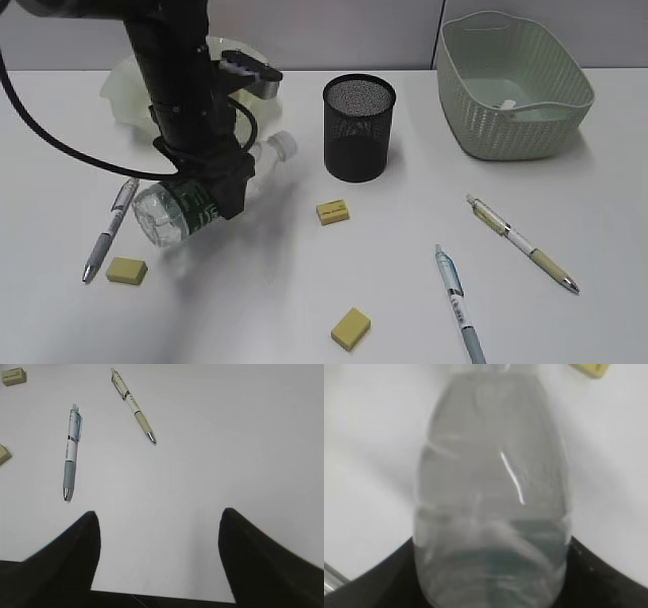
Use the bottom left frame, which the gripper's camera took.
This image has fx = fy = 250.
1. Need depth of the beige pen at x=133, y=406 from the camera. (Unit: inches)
14.5 in.
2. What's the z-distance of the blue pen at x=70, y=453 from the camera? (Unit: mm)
344 mm.
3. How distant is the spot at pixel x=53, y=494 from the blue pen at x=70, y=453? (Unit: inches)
2.4 in.
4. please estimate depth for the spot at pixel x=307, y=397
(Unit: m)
0.370 m.
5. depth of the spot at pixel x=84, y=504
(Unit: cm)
32.9 cm.
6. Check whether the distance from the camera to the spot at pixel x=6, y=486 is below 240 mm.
No.
